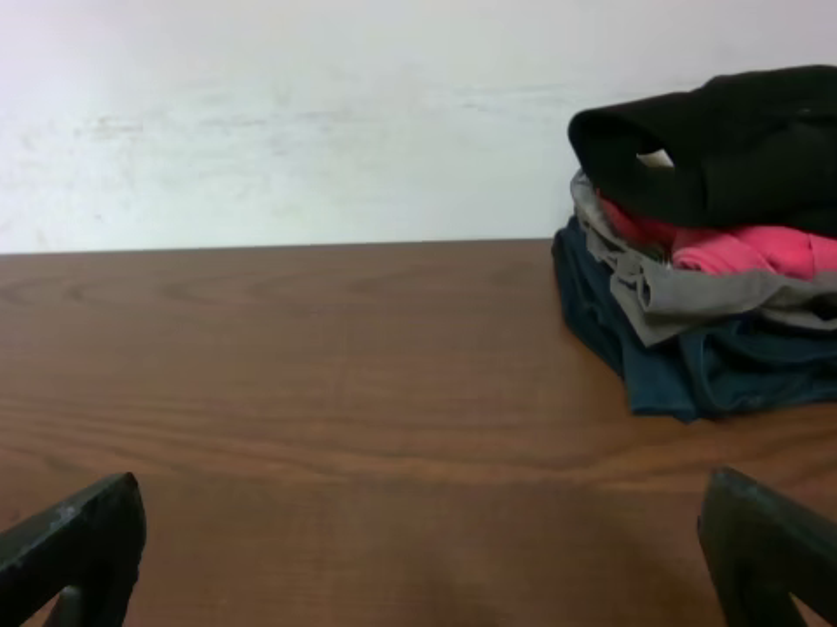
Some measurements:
The z-distance from the camera to the black garment @ (799, 148) is 33.2 cm.
For a straight-on approach to the black garment @ (799, 148), shift the end effector 22.5 cm right and 2.1 cm up.
